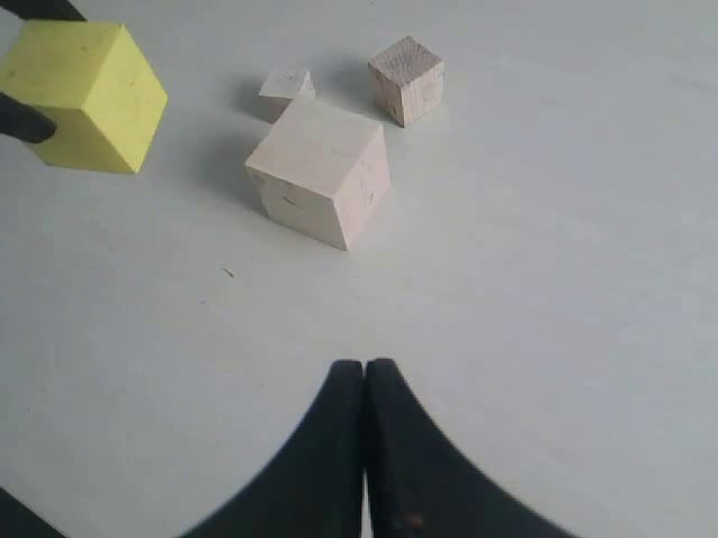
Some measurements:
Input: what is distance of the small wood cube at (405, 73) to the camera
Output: 49.2 cm.
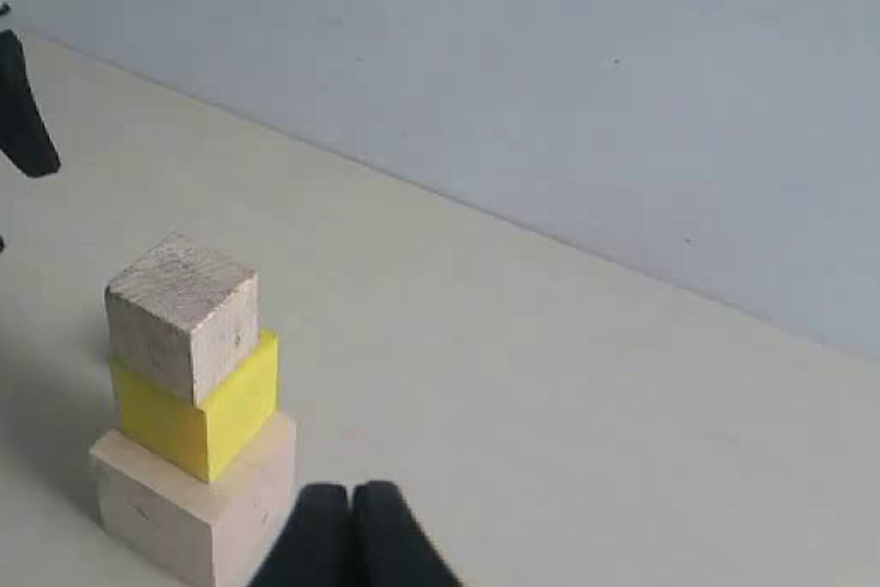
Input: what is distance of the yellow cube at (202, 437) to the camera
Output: 40.8 cm.
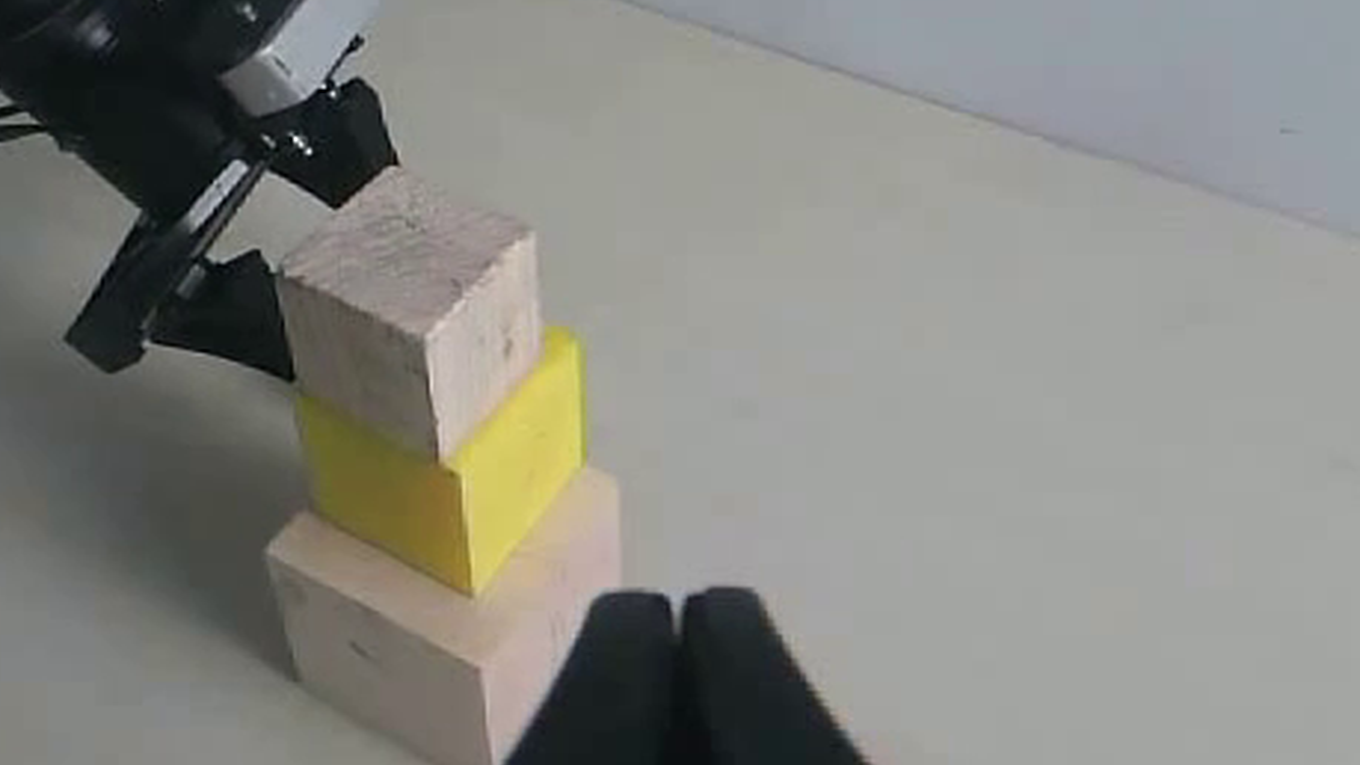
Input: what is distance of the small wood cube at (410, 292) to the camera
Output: 37.1 cm.
